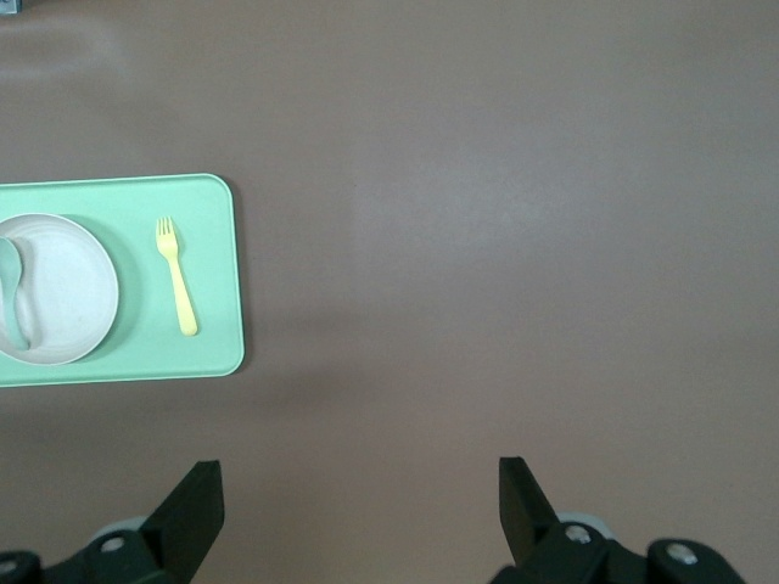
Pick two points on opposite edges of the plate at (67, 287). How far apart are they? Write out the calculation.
Physical size ≈ 19.6 cm
Opposite edges: (59, 215), (59, 364)
Apparent size = 364 - 215 = 149 px
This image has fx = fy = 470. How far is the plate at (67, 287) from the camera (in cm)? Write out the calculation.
Depth = focal length * physical size / apparent size = 470 * 19.6 / 149 = 61.8 cm
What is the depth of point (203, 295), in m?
0.620
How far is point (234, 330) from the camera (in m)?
0.623
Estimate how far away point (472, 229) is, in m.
0.612
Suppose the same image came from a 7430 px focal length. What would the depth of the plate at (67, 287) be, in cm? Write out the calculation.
Depth = focal length * physical size / apparent size = 7430 * 19.6 / 149 = 977.4 cm
